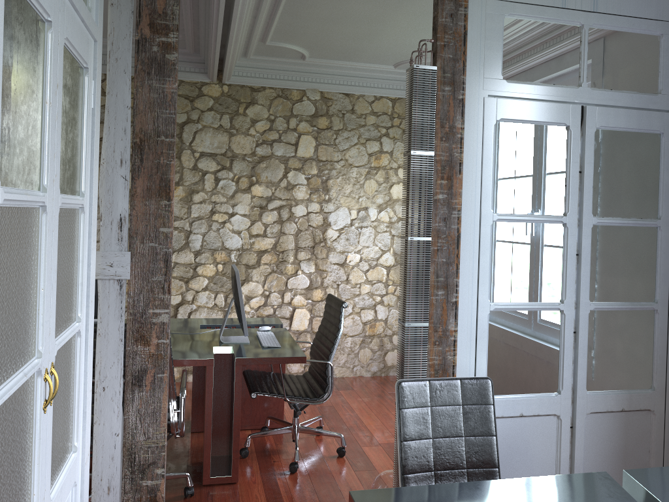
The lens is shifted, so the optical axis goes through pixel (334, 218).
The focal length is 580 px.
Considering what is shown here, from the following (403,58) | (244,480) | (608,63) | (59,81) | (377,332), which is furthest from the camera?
(377,332)

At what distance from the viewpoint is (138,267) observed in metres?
2.50

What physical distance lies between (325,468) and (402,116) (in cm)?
345

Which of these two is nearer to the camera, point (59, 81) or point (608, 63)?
point (59, 81)

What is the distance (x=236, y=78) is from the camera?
536 cm

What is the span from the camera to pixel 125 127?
97.9 inches

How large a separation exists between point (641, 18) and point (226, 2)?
254 cm

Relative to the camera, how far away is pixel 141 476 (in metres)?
2.51

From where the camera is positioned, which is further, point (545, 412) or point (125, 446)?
point (545, 412)

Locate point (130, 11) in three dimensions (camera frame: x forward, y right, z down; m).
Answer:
(2.49, -0.87, -0.89)

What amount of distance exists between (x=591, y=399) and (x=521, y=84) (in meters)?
1.61

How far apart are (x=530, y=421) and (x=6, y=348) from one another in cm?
242

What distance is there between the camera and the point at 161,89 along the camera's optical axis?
2.51 m

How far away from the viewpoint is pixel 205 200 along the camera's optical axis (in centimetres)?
537

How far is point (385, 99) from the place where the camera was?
5.74 meters

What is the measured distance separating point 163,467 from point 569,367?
78.0 inches

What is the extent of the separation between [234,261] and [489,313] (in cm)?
315

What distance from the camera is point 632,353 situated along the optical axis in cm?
298

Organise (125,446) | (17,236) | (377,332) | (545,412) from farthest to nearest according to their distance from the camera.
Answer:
(377,332)
(545,412)
(125,446)
(17,236)

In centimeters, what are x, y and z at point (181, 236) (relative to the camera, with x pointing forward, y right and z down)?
(532, -141, 17)

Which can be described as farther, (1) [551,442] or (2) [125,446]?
(1) [551,442]

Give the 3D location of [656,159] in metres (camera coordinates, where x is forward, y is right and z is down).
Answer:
(3.00, 1.67, -0.30)

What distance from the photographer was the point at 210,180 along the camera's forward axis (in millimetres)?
5371
